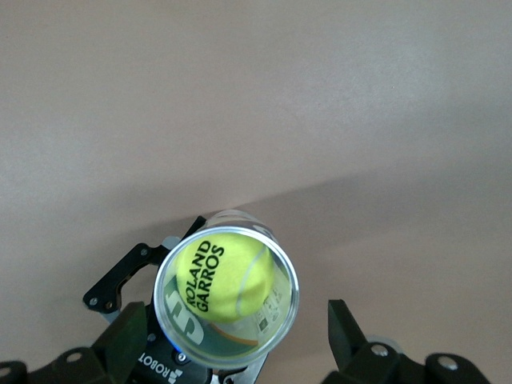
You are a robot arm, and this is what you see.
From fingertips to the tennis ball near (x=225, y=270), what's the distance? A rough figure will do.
1 inch.
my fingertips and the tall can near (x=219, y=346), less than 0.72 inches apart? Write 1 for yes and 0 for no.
0
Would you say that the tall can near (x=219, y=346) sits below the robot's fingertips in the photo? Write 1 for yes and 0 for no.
1.
